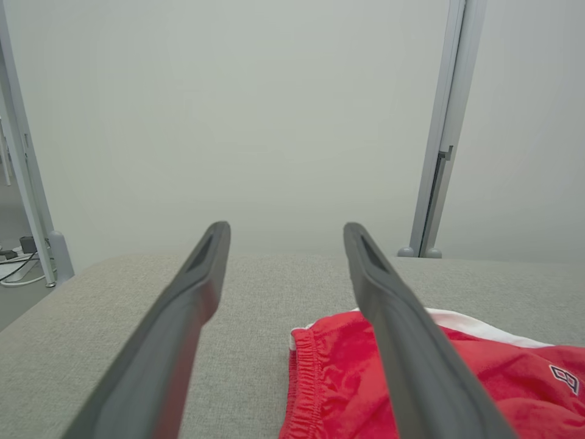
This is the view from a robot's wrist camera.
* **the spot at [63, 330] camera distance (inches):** 12.8
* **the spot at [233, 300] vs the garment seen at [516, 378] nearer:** garment seen at [516, 378]
